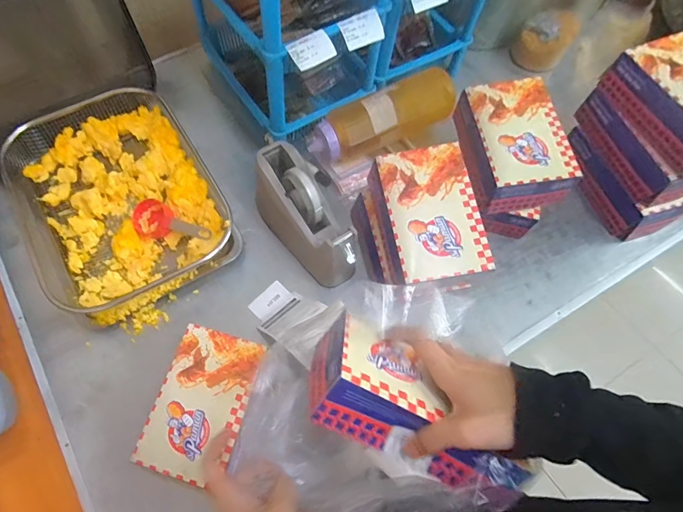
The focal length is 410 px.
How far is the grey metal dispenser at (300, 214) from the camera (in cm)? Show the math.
Edges: (261, 148), (341, 284)
Physical size ≈ 23.0 cm
Apparent size = √((341 - 261)² + (284 - 148)²) = 158 px
Distance = focal length × physical size / apparent size = 410 × 23.0 / 158 = 59.7 cm
